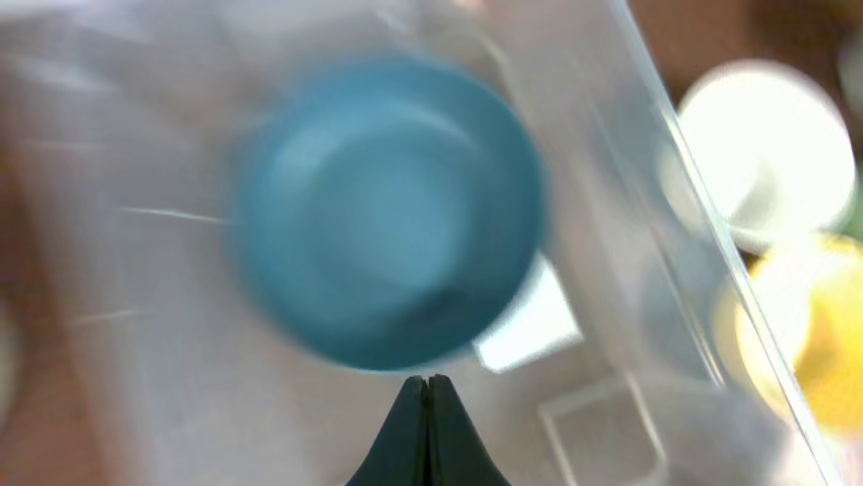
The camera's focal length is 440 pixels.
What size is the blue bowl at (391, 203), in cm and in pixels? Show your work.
Physical span ≈ 21.1 cm
Edges: (297, 339), (481, 84)
Span in pixels = sqrt((481 - 297)^2 + (339 - 84)^2) = 314 px
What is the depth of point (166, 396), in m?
0.317
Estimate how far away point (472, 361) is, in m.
0.325
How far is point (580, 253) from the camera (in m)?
0.340
